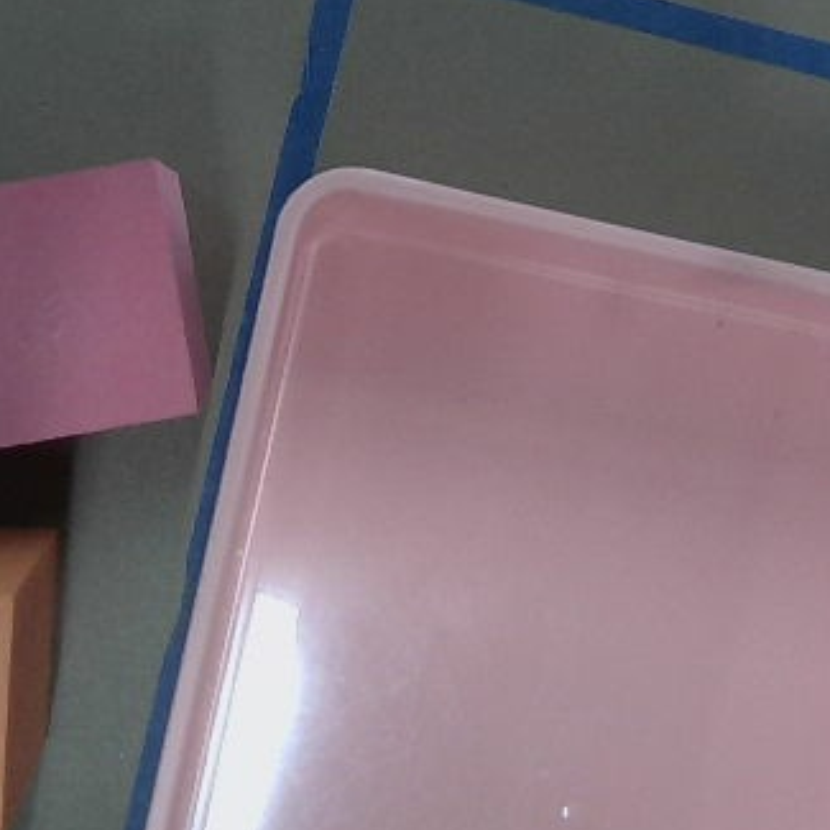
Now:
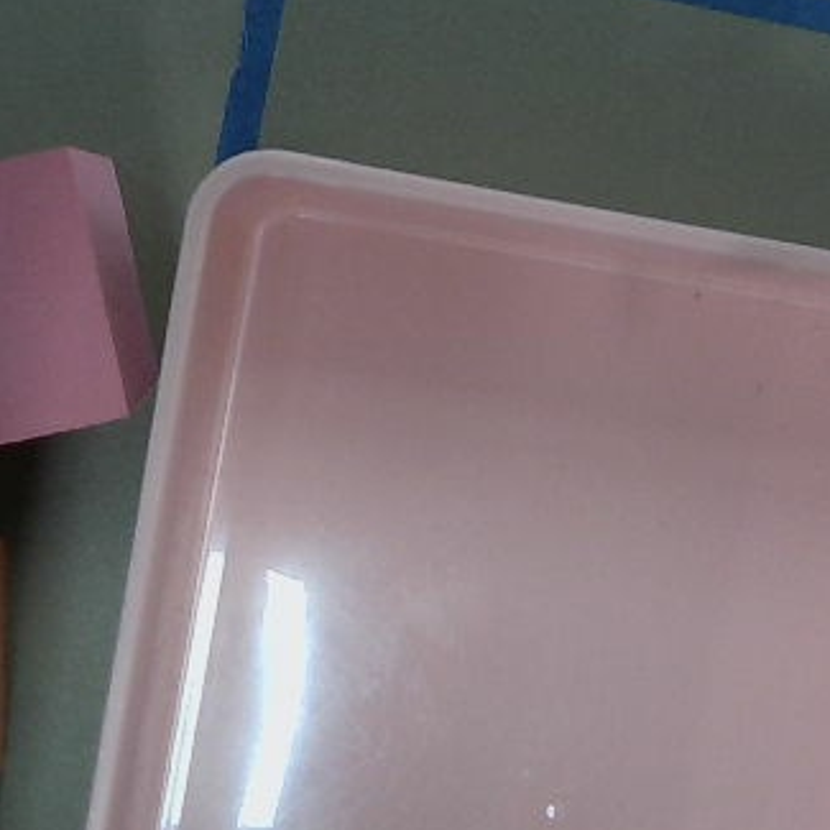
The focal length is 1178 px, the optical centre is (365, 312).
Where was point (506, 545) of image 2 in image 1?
[533, 553]
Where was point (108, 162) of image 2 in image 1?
[176, 177]
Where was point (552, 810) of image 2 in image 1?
[567, 811]
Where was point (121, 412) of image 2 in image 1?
[190, 410]
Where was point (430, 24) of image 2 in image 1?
[480, 60]
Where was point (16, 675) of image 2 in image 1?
[62, 662]
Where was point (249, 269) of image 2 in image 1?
[301, 282]
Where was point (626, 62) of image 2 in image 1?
[662, 103]
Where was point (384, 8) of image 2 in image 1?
[438, 44]
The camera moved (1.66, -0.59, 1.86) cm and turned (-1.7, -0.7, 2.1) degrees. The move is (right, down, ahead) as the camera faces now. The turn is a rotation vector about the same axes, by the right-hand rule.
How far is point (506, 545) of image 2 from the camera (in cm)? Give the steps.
In image 1: (533, 553)
Lens distortion: small
Corrected for the turn = (533, 553) rotated by (1.7, 0.7, -2.1) degrees = (555, 511)
Shift in x = 555 - 506 = 49 px
Pixels from centre = 555 - 365 = 190 px
Depth = (focal length * move right - pixels from centre * move ahead) / shift = (1178 * 1.66 - 190 * 1.86) / 49 = (1955.48 - 353.4) / 49 = 1602.08 / 49 = 32.7 cm
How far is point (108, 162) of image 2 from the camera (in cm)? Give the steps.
In image 1: (176, 177)
Lens distortion: small
Corrected for the turn = (176, 177) rotated by (1.7, 0.7, -2.1) degrees = (185, 149)
Shift in x = 185 - 108 = 77 px
Pixels from centre = 185 - 365 = -180 px
Depth = (focal length * move right - pixels from centre * move ahead) / shift = (1178 * 1.66 - (-180) * 1.86) / 77 = (1955.48 - (-334.8)) / 77 = 2290.28 / 77 = 29.7 cm
